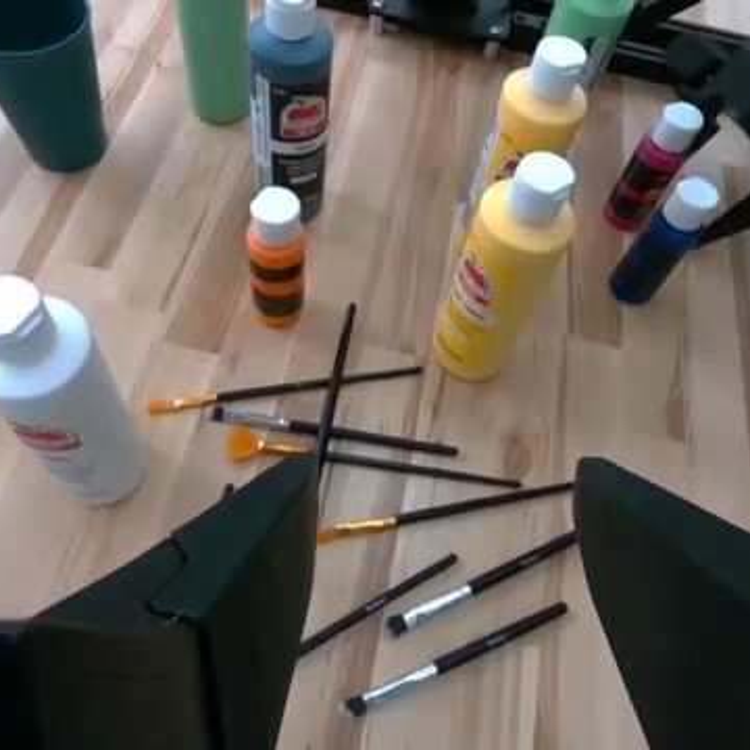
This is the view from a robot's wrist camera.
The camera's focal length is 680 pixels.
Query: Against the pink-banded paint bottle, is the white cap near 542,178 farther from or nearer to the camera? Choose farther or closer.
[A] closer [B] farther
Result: A
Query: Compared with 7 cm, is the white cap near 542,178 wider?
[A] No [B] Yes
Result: A
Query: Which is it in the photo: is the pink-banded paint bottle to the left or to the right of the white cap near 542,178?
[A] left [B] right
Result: B
